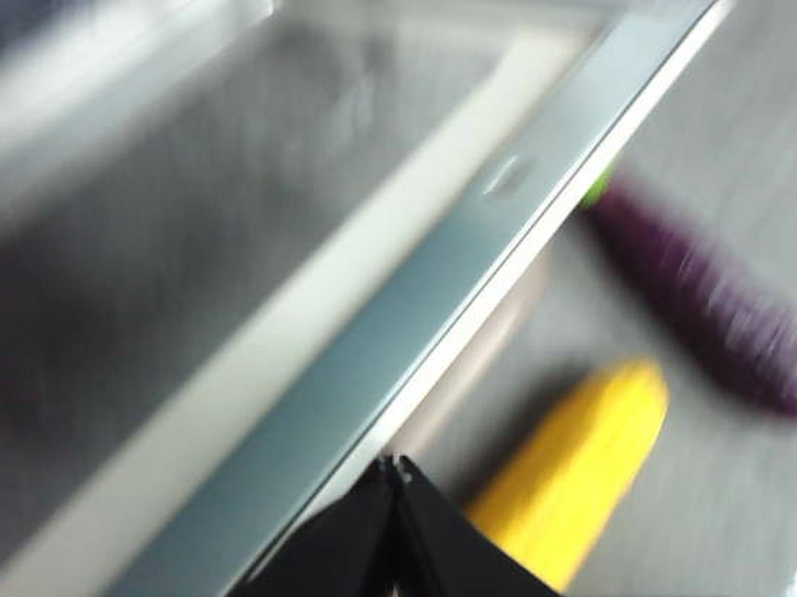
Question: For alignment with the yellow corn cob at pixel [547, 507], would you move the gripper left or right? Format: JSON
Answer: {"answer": "right"}

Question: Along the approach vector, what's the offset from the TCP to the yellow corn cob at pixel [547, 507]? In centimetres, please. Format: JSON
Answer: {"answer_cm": 9.9}

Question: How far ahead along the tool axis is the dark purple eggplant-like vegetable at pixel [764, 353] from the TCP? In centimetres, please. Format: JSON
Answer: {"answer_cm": 16.5}

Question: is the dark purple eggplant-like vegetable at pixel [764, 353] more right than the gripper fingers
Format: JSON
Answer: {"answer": true}

